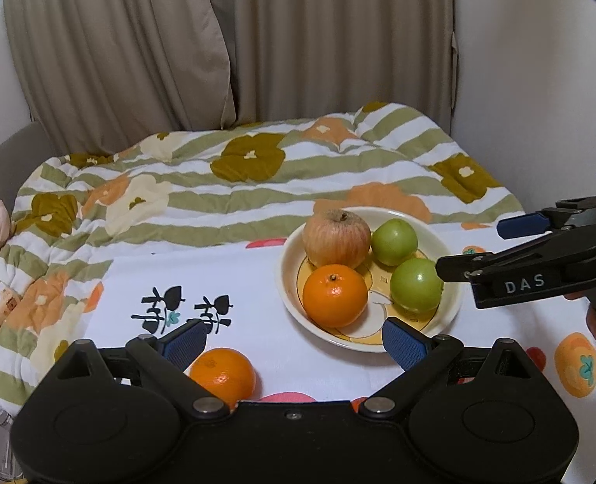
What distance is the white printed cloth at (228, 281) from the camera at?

33.6 cm

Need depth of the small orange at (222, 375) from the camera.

20.7 cm

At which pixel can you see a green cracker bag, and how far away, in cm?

not visible

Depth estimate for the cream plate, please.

29.4 cm

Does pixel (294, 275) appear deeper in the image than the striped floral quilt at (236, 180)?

nope

